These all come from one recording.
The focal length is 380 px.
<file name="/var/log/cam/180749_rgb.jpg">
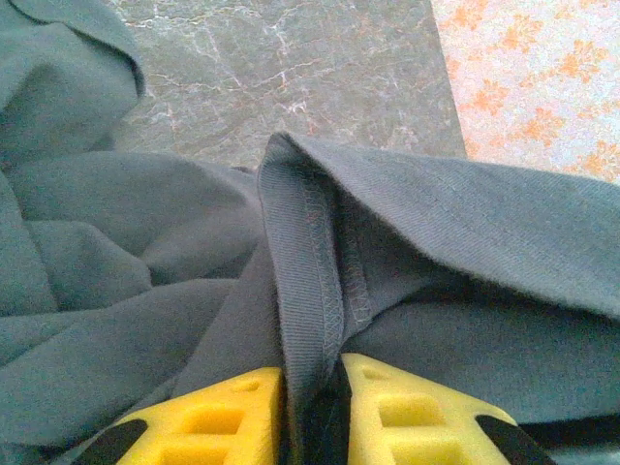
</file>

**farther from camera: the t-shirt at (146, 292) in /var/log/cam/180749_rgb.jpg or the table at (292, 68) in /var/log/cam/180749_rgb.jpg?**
The table.

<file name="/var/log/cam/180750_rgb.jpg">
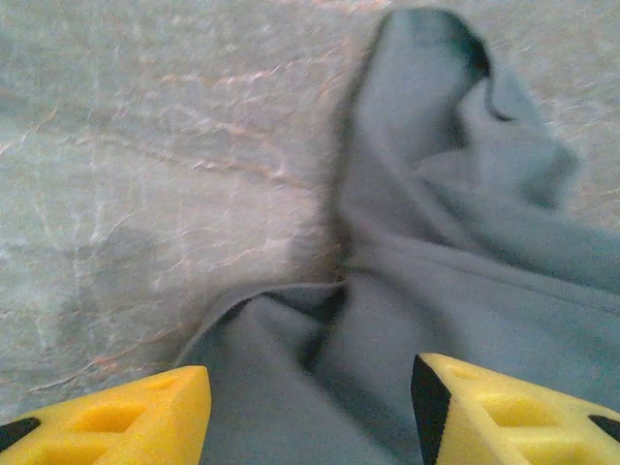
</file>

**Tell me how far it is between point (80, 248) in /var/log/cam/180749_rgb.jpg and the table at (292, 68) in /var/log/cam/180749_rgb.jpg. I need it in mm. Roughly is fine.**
About 260mm.

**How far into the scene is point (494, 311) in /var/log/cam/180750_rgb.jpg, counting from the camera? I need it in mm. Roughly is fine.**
About 171mm.

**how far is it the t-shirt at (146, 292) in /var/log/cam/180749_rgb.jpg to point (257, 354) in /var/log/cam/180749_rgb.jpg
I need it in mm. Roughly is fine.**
About 85mm.

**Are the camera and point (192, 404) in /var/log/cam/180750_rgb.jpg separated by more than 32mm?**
Yep.

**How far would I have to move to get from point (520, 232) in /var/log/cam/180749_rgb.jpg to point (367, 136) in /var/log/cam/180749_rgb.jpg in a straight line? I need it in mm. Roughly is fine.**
About 352mm.

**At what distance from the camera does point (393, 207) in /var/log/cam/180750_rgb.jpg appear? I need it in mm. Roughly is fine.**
About 208mm.

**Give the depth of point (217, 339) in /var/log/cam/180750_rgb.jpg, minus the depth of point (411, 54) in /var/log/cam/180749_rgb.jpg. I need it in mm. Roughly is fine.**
-339mm.

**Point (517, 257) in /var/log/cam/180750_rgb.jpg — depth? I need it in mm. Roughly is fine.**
About 191mm.

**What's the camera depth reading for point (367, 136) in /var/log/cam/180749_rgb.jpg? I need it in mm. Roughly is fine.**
About 418mm.

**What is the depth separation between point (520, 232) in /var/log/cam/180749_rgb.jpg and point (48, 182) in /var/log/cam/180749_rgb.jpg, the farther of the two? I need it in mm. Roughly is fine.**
About 83mm.

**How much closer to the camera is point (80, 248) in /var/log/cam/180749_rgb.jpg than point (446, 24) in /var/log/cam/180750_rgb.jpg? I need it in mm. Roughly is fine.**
82mm.

